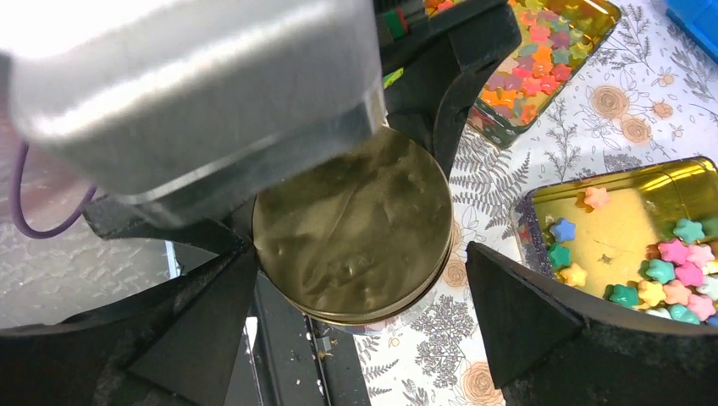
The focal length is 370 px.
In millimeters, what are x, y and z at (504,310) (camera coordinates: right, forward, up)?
(43, 109, -31)

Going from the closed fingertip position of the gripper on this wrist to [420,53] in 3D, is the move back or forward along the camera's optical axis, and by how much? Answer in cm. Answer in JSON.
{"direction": "back", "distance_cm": 3.1}

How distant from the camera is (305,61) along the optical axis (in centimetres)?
4.2

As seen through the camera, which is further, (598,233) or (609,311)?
(598,233)

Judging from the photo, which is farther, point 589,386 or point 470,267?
point 470,267

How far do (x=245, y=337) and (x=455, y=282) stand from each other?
21.7cm

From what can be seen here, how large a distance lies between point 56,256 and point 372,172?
0.417 meters

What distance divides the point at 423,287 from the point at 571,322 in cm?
6.7

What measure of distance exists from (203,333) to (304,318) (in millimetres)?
275

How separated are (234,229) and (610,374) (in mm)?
123

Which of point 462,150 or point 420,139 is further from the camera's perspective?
point 462,150

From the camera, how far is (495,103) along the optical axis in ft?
1.286

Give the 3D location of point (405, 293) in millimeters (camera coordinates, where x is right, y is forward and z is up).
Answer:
(16, 135, -32)

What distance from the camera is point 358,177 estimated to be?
14.9cm

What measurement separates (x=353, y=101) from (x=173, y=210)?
30 mm

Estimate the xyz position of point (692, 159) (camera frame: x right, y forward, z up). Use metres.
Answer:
(0.296, 0.325, 0.043)

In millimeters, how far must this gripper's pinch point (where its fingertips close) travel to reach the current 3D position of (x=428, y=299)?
235

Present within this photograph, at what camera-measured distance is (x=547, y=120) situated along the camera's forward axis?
1.298ft

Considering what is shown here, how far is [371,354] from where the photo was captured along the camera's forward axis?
354mm

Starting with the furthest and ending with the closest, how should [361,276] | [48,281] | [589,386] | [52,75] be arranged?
[48,281] → [361,276] → [589,386] → [52,75]

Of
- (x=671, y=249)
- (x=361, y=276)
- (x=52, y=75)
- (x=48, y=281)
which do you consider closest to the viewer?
(x=52, y=75)

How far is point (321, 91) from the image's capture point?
1.82 inches

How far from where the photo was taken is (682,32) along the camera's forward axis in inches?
16.14

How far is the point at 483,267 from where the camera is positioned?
0.128 metres

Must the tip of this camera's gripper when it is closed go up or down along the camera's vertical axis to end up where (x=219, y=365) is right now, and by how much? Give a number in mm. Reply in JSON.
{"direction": "down", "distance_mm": 30}

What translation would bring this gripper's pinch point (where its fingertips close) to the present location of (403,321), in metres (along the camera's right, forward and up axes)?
(0.041, 0.210, -0.094)

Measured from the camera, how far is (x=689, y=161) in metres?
0.329
